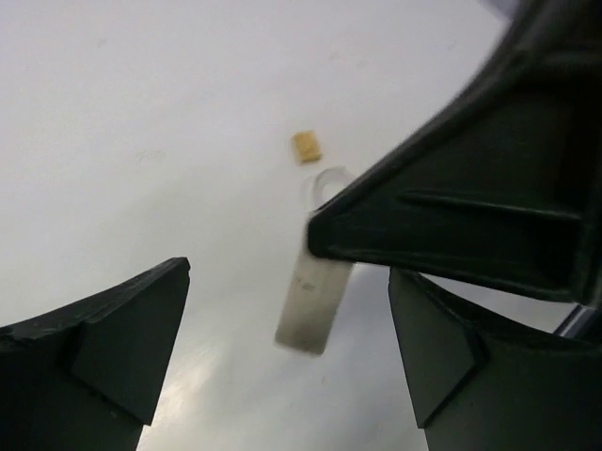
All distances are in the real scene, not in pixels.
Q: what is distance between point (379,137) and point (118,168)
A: 0.282 m
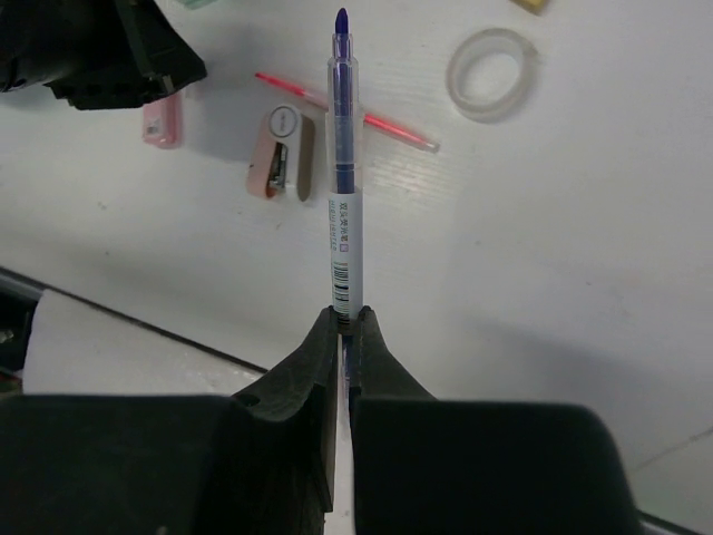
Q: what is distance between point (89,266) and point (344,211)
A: 0.344 m
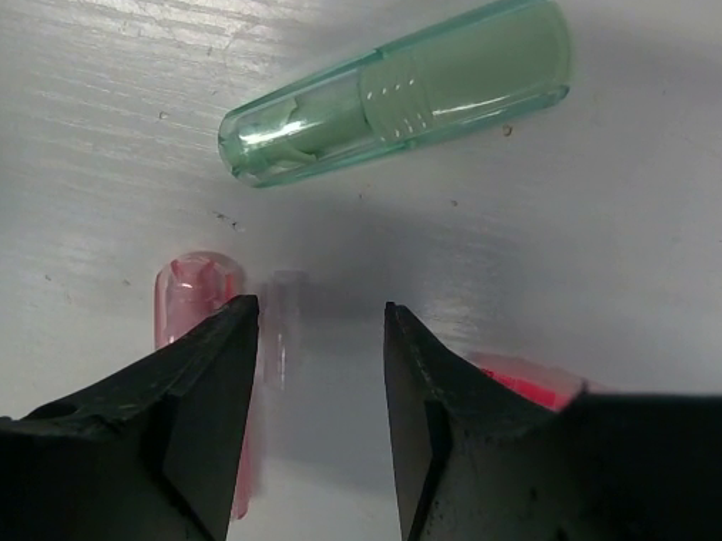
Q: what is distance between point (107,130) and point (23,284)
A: 0.052 m
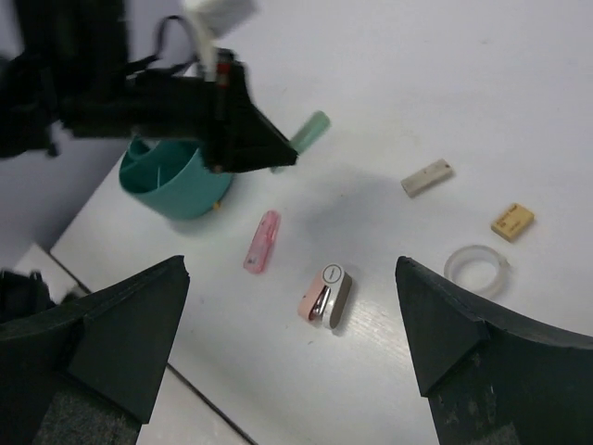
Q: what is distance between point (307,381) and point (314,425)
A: 0.039 m
